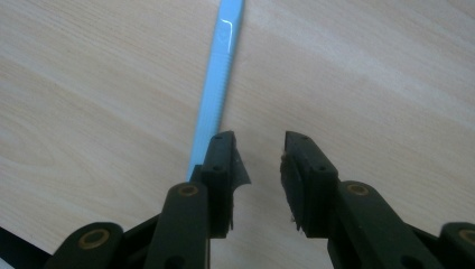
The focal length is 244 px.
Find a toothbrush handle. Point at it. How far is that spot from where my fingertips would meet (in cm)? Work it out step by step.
Where the fingertips would meet: at (256, 148), depth ≈ 11.2 cm
Toothbrush handle: at (217, 89), depth ≈ 13.8 cm
Forward = object depth - fingertip depth = 13.8 - 11.2 = 2.6 cm
Right of the fingertips ≈ -2.0 cm
Down from the fingertips ≈ -3.2 cm
Straight-line distance = √(forward² + right² + down²) = √(2.6² + (-2.0)² + (-3.2)²) = 4.6 cm
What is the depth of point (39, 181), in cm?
16.6
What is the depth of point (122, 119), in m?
0.151
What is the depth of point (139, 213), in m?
0.160
